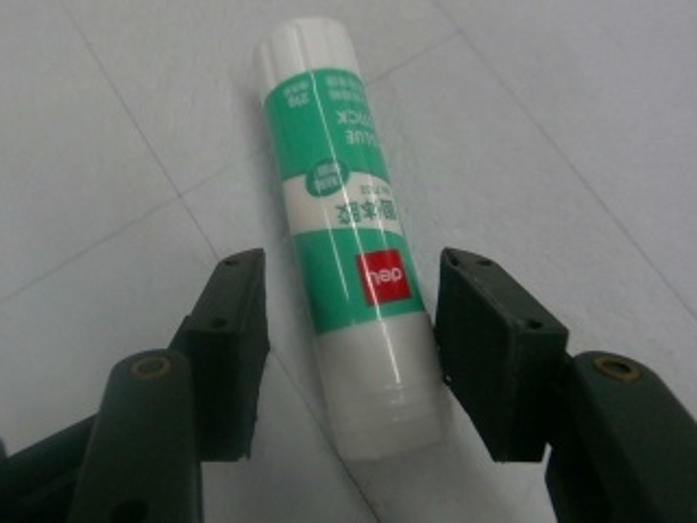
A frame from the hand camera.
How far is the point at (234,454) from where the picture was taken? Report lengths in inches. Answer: The estimated depth of the point at (234,454) from the camera is 2.9 inches.
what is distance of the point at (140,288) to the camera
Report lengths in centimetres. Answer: The point at (140,288) lies at roughly 11.8 centimetres from the camera.
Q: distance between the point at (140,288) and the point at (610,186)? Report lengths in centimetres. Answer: distance from the point at (140,288) to the point at (610,186) is roughly 12.7 centimetres
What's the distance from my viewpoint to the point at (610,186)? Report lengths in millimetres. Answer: The point at (610,186) has a depth from the camera of 131 millimetres.
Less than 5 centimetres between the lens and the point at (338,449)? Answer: no
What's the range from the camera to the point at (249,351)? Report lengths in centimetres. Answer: The z-distance from the camera to the point at (249,351) is 7.7 centimetres.
